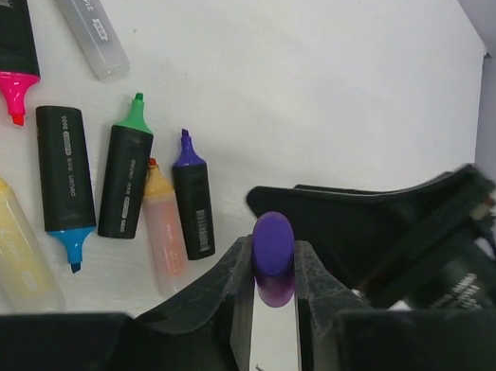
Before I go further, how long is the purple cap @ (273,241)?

1.4 inches

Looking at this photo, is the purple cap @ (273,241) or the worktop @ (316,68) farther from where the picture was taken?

the worktop

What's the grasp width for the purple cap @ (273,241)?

0.5 inches

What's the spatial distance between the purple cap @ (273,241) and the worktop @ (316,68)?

12.4 inches

